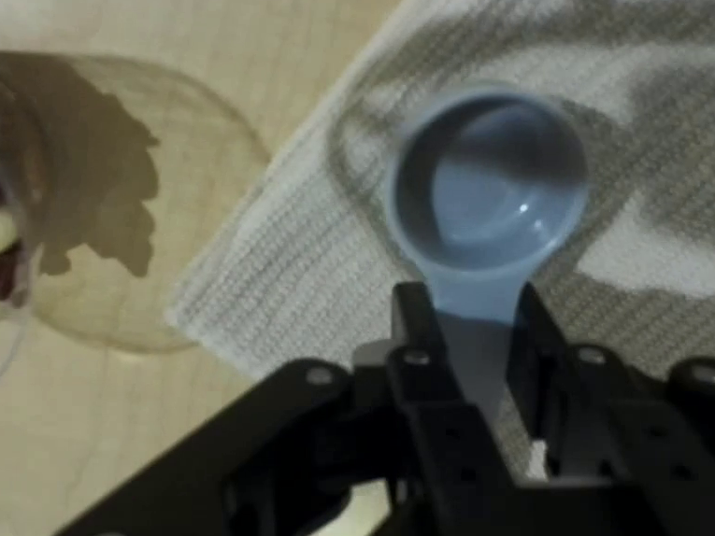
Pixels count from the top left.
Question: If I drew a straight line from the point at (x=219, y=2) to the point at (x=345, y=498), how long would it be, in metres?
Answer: 0.122

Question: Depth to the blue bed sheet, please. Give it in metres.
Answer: not in the image

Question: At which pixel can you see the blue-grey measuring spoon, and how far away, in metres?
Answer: (x=480, y=246), 0.160 m

